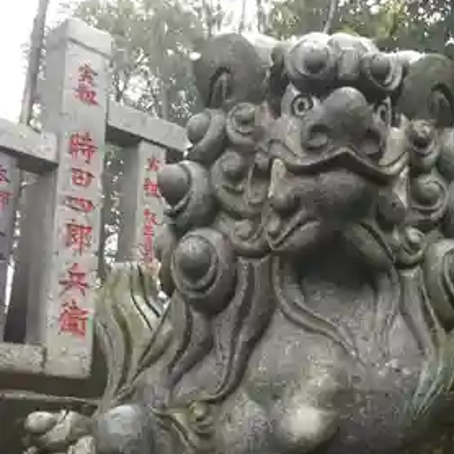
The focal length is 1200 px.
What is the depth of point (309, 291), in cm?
203.9
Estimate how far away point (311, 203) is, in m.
1.911
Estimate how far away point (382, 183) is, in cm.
193.9
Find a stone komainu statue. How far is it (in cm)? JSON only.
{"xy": [275, 358], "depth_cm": 200.3}
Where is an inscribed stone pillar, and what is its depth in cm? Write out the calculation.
Location: (71, 196)
Edge pixels: (61, 373), (80, 23)
Size in pixels = √((80 - 61)² + (373 - 23)²) = 351 px
Actual size ≈ 94.7 cm
Distance = focal length × actual size / size in pixels = 1200 × 94.7 / 351 = 323.8 cm
